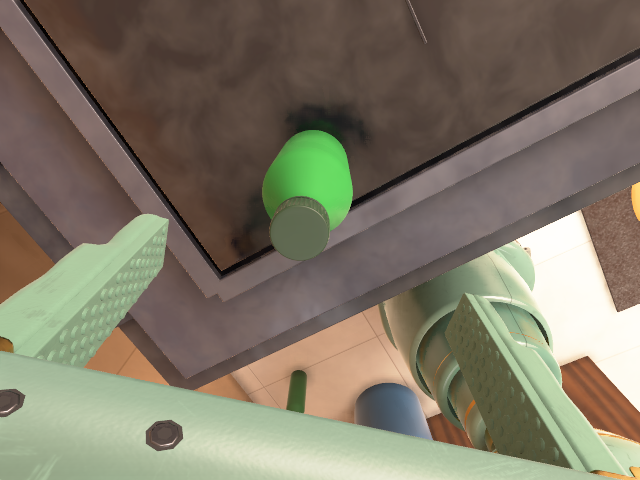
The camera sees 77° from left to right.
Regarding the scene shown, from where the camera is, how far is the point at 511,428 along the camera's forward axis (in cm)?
10.9

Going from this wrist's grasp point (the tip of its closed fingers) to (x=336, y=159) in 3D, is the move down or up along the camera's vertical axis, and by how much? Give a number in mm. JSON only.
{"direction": "up", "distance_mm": 69}

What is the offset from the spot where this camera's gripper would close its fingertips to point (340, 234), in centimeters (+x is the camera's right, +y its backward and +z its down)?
(2.2, -24.9, -2.0)

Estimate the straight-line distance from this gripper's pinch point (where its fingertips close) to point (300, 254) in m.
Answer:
0.066

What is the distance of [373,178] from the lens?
1.241ft

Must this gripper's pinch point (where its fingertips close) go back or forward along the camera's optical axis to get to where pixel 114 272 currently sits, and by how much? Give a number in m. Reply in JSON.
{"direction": "back", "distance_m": 0.046}

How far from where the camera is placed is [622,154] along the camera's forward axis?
39.1 cm

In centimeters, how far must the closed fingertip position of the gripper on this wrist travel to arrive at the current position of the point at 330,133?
23.9

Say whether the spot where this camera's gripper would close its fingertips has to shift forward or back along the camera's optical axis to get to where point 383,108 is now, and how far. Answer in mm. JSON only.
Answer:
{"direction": "forward", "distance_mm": 203}

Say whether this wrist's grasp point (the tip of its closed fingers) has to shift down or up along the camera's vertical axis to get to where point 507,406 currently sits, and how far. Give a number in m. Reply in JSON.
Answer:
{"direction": "down", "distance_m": 0.031}

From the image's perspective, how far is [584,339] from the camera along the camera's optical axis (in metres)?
1.489

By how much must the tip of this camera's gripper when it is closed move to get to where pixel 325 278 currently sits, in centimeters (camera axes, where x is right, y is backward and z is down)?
(0.8, -29.7, 2.8)

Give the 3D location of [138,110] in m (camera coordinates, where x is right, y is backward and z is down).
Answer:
(-0.162, -0.361, -0.115)

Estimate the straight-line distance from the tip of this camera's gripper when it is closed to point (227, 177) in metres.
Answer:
0.256

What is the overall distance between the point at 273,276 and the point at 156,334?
0.577 feet

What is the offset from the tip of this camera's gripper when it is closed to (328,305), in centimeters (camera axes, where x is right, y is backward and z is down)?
(1.2, -31.0, 6.0)

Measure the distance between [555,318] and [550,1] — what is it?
139.9cm

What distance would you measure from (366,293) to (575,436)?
0.381 m

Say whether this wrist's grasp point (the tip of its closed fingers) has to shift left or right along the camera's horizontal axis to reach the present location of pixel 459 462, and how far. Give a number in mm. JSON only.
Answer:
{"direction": "right", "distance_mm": 23}

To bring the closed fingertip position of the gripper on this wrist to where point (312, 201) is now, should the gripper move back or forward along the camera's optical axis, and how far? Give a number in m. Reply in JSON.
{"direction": "forward", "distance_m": 0.068}
